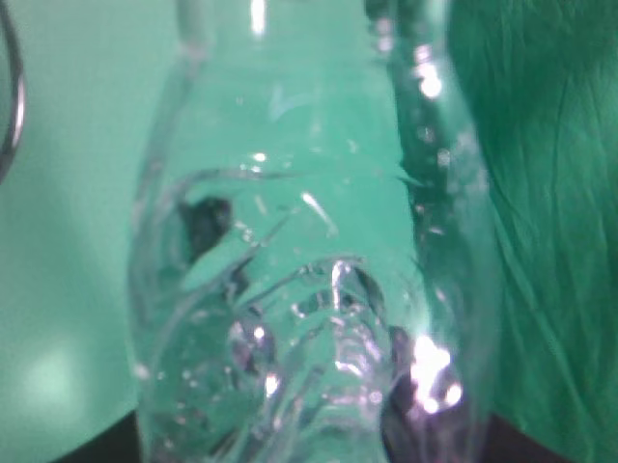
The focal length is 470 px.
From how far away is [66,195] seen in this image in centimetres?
17.6

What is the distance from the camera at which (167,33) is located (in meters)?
0.233

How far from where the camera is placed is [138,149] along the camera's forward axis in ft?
0.677

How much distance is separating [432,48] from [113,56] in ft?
1.074

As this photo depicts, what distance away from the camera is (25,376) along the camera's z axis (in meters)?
0.153

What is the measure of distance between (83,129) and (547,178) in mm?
340

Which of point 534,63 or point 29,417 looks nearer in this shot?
point 29,417

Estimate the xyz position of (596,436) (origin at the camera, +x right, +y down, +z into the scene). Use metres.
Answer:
(0.201, 0.157, 0.336)

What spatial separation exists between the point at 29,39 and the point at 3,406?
129 millimetres

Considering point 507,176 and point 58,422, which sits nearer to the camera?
point 58,422

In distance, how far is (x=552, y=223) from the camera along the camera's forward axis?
1.230 ft

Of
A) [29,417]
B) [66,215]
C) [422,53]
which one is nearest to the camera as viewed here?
[29,417]

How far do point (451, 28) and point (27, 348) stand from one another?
442 millimetres

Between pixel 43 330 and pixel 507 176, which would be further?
pixel 507 176

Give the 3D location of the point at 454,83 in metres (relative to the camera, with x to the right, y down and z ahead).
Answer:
(0.133, -0.122, 0.442)

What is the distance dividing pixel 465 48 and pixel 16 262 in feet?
1.360

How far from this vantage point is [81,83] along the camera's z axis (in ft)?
0.625

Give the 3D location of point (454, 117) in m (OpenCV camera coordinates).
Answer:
(0.129, -0.088, 0.427)

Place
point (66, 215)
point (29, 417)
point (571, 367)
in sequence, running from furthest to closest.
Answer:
1. point (571, 367)
2. point (66, 215)
3. point (29, 417)

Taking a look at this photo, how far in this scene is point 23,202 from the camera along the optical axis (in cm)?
16.3

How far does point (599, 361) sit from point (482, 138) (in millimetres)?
197

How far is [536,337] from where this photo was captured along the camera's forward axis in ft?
1.209

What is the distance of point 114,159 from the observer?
195 millimetres
